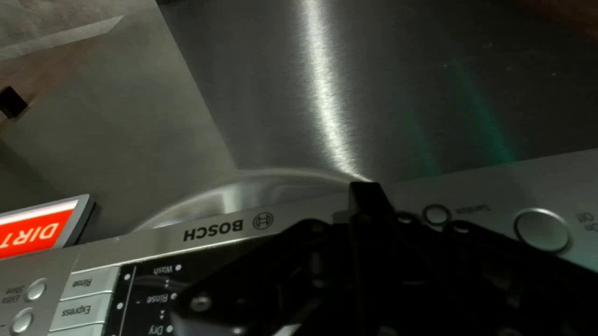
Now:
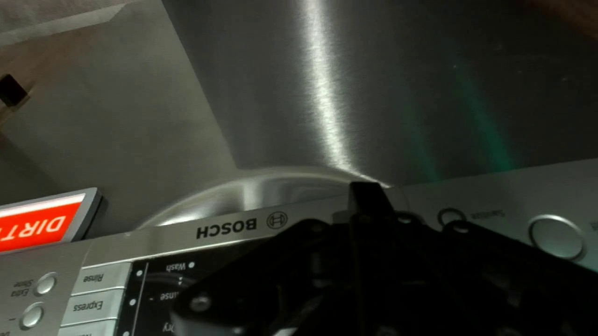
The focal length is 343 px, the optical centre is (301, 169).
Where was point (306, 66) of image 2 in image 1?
[298, 70]
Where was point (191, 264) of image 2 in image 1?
[178, 267]
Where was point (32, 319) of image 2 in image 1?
[21, 325]
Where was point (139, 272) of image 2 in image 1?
[127, 276]
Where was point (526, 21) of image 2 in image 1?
[517, 17]
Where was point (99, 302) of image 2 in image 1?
[87, 307]
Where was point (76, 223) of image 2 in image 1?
[68, 229]
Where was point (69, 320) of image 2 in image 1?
[57, 325]
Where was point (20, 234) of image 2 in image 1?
[14, 242]
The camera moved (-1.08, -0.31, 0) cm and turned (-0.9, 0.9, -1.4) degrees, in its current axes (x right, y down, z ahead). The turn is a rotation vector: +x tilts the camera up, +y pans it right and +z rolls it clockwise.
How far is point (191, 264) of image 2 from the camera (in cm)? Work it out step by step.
Same point in image 1: (178, 267)
Lens distortion: small
Without the rotation = (178, 267) rotated by (0.9, -0.9, 1.4) degrees = (170, 259)
Disparity in x = 170 - 191 = -21 px
Pixels from centre = 170 - 301 = -131 px
Depth = (focal length × move right - pixels from centre × move ahead) / disparity = (343 × (-1.08) - (-131) × 0) / (-21) = (-370.44 - 0) / (-21) = -370.44 / (-21) = 17.6 cm
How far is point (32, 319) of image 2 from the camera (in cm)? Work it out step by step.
Same point in image 1: (21, 325)
Lens distortion: small
Without the rotation = (21, 325) rotated by (0.9, -0.9, 1.4) degrees = (10, 314)
Disparity in x = 10 - 32 = -22 px
Pixels from centre = 10 - 301 = -291 px
Depth = (focal length × move right - pixels from centre × move ahead) / disparity = (343 × (-1.08) - (-291) × 0) / (-22) = (-370.44 - 0) / (-22) = -370.44 / (-22) = 16.8 cm
